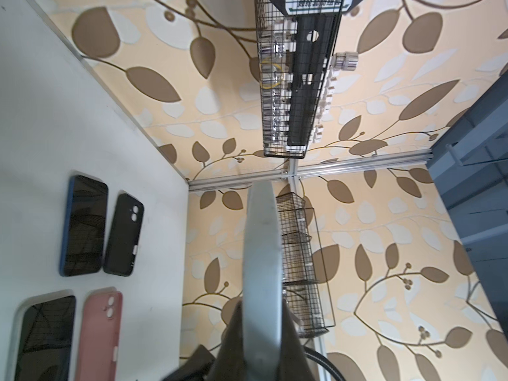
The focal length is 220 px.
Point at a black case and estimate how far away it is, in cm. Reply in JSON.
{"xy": [122, 248], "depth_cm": 43.5}
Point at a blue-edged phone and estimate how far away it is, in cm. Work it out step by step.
Location: (87, 197)
Edges: (64, 224), (104, 229)
Size in pixels = sqrt((104 - 64)**2 + (229 - 224)**2) = 40 px
Physical size ~ 6.3 cm
Depth = focal length * physical size / size in pixels = 220 * 6.3 / 40 = 34.6 cm
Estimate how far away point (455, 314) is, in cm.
64.8
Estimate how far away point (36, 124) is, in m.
0.305
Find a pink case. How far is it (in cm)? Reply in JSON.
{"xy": [98, 350], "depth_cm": 35.7}
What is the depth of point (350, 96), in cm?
57.4
